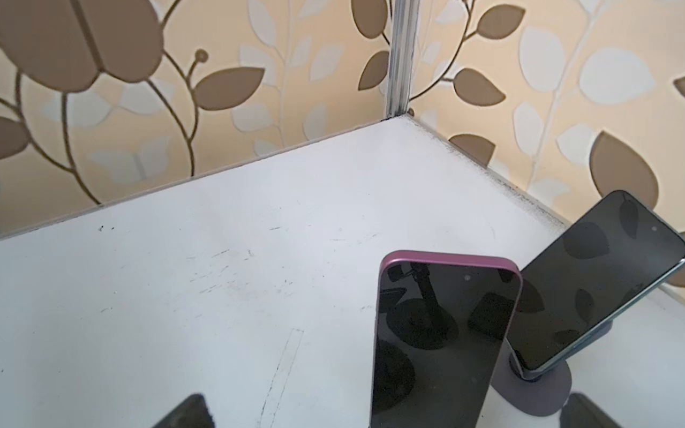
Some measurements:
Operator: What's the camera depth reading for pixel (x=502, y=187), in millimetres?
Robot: Around 539 mm.
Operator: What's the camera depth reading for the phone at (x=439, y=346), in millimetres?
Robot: Around 200 mm.
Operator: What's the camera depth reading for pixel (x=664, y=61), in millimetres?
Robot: Around 351 mm.
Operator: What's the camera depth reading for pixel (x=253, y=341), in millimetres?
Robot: Around 363 mm.
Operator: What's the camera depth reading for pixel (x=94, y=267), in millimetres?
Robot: Around 432 mm.
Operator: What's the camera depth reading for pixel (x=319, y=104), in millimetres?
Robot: Around 677 mm.
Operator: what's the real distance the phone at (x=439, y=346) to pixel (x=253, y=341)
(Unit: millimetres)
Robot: Around 218 mm.
